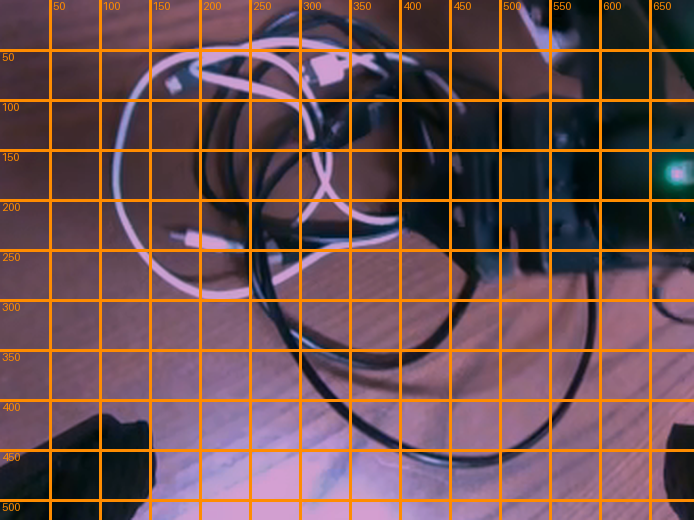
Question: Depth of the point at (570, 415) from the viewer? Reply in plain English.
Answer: Relative to the camera, the point at (570, 415) sits at a depth of 32.9 cm.

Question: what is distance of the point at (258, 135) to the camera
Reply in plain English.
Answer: The point at (258, 135) lies at roughly 30.9 cm from the camera.

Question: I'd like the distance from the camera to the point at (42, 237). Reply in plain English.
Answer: In camera coordinates, the point at (42, 237) has a depth of 27.7 cm.

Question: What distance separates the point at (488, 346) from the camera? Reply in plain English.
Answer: The z-distance from the camera to the point at (488, 346) is 32.3 cm.

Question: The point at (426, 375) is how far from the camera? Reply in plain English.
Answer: The distance from the camera to the point at (426, 375) is 31.1 cm.

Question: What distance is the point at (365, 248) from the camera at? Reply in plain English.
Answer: The estimated depth of the point at (365, 248) from the camera is 31.4 cm.

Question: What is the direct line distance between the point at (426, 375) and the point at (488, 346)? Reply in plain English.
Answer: The 3D distance between the point at (426, 375) and the point at (488, 346) comes to 3.9 cm.

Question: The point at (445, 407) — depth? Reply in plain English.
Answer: The distance from the camera to the point at (445, 407) comes out to 31.1 cm.

